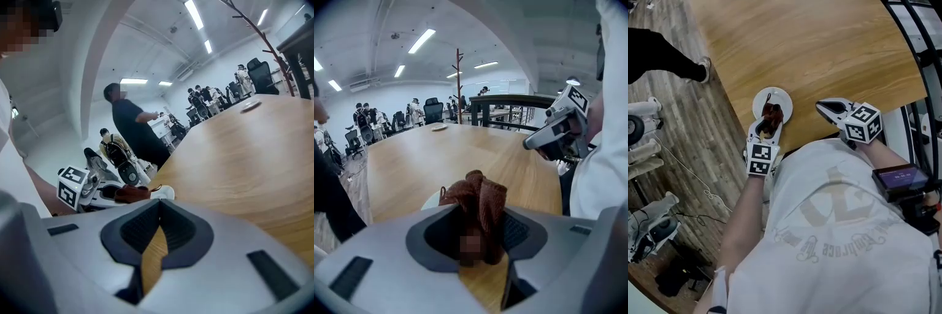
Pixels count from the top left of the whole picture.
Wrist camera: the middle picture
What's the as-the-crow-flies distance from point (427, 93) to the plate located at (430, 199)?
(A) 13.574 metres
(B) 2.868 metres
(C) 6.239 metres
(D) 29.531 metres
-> C
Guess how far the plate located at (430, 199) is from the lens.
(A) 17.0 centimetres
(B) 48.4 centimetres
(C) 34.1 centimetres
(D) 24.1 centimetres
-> A
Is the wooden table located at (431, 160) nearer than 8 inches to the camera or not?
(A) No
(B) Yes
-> A
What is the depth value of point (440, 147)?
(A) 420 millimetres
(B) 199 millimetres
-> A
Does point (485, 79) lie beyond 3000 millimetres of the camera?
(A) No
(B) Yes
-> B
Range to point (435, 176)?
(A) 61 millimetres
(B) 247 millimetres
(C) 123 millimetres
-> B
